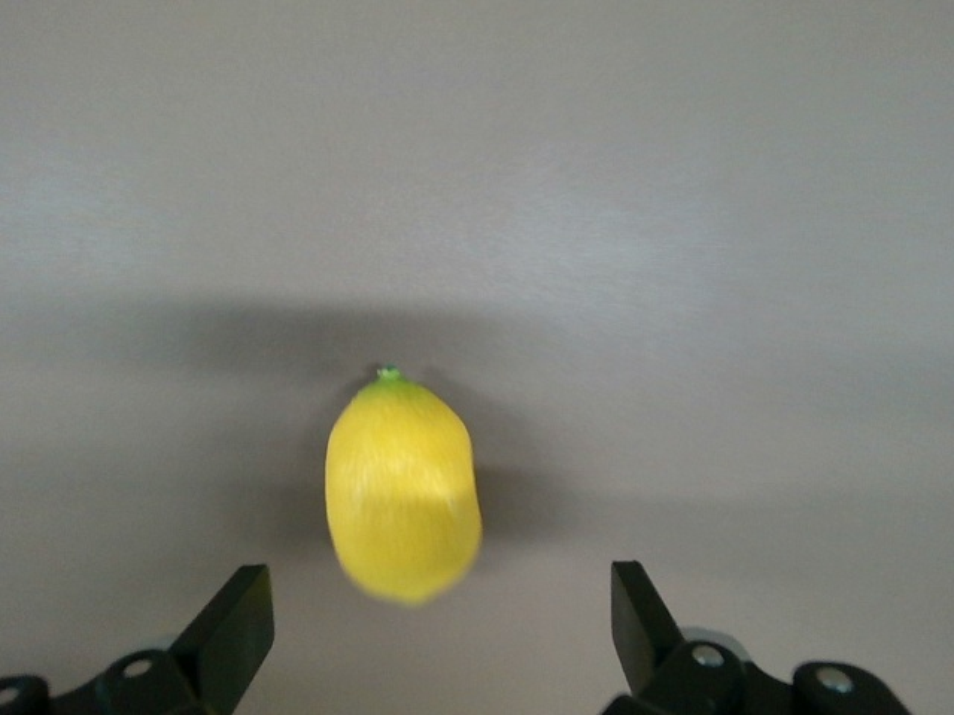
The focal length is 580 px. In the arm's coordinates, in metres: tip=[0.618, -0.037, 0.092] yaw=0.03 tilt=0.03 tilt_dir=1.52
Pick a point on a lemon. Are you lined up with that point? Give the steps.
Lemon: pixel (398, 461)
Going straight down, the gripper lands at: (450, 502)
Error right in the picture ≈ -0.020 m
Error up in the picture ≈ 0.017 m
Picture right, in the arm's axes = (cos(yaw), sin(yaw)) = (cos(0.03), sin(0.03)) = (1.000, 0.030)
Picture up, in the arm's axes = (-sin(yaw), cos(yaw)) = (-0.030, 1.000)
Move = error right × picture right + error up × picture up = -0.020 × (1.000, 0.030) + 0.017 × (-0.030, 1.000) = (-0.021, 0.016) m
New position = tip + move = (0.618, -0.037) + (-0.021, 0.016) = (0.597, -0.021) m
Distance to move = √((-0.021)² + 0.016²) = 0.026 m
Lined up (within 0.02 m)? 0.026 ≥ 0.02, so no
